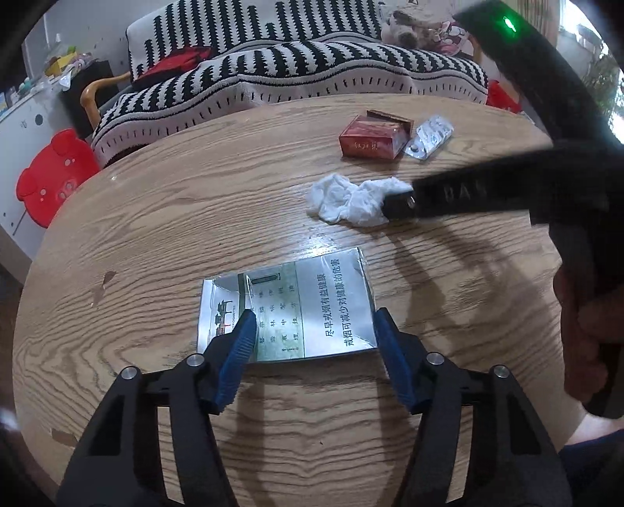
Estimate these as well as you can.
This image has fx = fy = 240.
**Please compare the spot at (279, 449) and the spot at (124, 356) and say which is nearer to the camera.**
The nearer one is the spot at (279, 449).

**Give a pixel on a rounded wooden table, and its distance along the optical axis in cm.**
(164, 218), 20.4 cm

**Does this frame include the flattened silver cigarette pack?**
Yes

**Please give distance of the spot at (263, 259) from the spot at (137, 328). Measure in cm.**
Estimated: 11.6 cm.

